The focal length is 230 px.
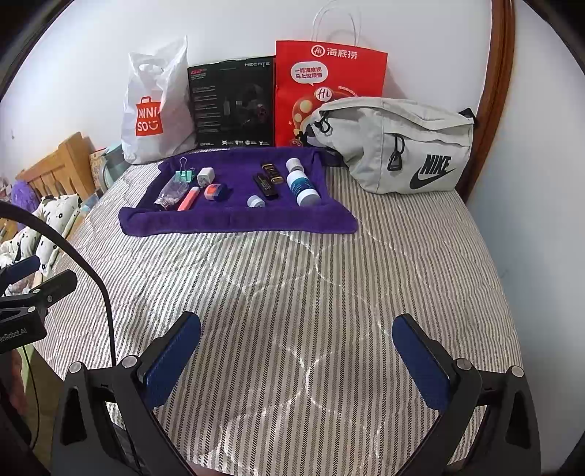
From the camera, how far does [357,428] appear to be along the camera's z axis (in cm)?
16.8

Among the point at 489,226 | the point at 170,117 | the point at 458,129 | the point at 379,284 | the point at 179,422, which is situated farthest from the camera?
the point at 489,226

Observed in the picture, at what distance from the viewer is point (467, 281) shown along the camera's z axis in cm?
28.4

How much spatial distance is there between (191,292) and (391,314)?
0.835 ft

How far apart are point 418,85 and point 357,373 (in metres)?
0.65

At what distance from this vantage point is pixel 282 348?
8.87 inches

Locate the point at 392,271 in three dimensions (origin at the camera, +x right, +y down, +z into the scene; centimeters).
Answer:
(13.3, 3.1, 29.4)

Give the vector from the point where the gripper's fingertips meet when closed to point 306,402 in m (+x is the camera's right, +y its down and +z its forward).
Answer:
(0.009, 0.117, 0.059)

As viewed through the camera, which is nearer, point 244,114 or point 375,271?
point 375,271

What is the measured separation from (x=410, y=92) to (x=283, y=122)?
0.35 m

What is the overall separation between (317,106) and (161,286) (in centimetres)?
44.2

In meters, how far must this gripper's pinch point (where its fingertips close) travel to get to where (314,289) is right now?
0.15

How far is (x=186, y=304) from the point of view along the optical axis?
25.1 centimetres

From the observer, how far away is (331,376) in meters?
0.21

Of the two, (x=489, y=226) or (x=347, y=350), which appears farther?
(x=489, y=226)

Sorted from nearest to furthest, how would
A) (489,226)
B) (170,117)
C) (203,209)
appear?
(203,209)
(170,117)
(489,226)

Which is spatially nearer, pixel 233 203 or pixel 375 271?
pixel 375 271

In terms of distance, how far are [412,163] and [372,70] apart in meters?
0.22

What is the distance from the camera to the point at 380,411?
17.8 cm

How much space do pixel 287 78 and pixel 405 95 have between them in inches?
12.51

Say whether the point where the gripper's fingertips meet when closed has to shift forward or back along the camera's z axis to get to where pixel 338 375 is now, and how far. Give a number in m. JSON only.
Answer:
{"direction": "forward", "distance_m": 0.078}

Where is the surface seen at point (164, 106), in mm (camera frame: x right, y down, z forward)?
(-306, -330, 373)

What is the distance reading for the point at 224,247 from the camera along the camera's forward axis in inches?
12.31

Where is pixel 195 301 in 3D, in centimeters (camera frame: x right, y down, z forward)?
(-12.8, 6.5, 25.5)

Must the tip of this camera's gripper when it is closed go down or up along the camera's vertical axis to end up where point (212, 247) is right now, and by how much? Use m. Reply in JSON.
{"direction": "up", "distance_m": 0.040}

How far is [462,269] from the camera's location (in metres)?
0.30

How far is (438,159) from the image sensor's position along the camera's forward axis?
0.35m
